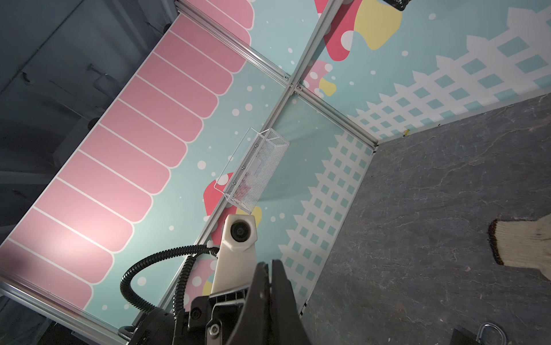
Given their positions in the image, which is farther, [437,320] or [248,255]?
[437,320]

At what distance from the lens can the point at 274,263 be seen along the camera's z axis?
9.1 centimetres

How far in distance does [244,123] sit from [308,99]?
0.282 metres

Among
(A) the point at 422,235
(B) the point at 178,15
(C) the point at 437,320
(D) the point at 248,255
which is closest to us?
(D) the point at 248,255

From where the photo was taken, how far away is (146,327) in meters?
0.198

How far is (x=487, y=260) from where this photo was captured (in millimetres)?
307

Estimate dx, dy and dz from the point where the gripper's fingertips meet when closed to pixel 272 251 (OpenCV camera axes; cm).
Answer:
(0.8, 25.4, 63.7)

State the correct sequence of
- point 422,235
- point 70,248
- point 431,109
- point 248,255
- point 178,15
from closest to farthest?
point 248,255
point 422,235
point 431,109
point 70,248
point 178,15

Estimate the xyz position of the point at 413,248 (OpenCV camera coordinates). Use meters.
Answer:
(0.313, 0.172, 0.422)

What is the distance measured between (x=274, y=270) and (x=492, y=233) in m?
0.420

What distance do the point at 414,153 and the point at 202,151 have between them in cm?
69.6

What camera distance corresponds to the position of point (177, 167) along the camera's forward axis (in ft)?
2.296

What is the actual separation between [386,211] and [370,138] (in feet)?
1.216

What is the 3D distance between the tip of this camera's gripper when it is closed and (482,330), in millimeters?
385

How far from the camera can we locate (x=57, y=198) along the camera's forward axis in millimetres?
626

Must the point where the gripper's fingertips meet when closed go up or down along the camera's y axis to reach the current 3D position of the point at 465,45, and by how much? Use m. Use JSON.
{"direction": "up", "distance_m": 0.281}

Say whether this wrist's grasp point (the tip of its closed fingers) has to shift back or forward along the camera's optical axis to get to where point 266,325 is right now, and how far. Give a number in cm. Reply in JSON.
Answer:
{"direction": "back", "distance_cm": 3.1}

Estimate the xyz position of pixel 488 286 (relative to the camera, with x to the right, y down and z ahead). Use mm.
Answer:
(329, 172, 291)

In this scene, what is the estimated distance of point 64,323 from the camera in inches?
22.92

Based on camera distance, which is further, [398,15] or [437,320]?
[398,15]

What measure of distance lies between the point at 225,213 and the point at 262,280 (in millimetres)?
668

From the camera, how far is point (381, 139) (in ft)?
2.613

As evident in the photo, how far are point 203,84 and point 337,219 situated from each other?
73.1 centimetres

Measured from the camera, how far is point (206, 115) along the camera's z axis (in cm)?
73.7

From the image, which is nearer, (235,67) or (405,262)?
(405,262)

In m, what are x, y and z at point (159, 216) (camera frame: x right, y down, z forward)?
(-0.390, 0.167, 0.672)

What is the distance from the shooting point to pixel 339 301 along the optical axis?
0.533 metres
